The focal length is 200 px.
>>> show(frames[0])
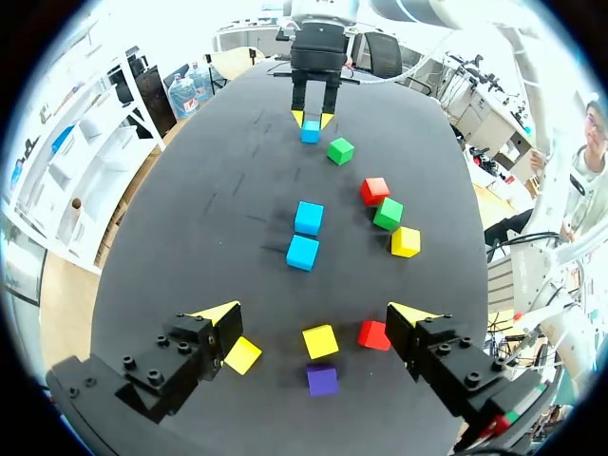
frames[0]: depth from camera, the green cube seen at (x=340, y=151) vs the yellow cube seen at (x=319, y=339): farther
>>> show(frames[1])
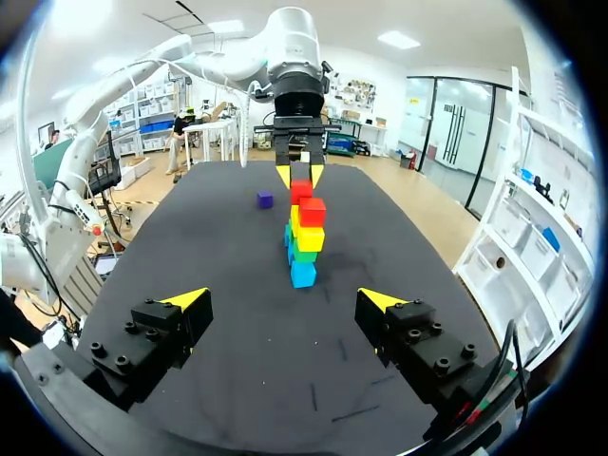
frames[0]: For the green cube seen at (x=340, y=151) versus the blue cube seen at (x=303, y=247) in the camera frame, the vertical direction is up.
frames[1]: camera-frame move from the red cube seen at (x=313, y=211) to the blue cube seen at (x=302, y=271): 12 mm left, 83 mm down and 27 mm forward
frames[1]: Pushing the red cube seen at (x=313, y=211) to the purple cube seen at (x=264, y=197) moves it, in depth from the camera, farther
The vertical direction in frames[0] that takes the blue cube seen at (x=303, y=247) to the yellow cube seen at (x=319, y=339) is down.
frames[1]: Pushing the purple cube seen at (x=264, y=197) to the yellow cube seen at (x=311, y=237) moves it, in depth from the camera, closer
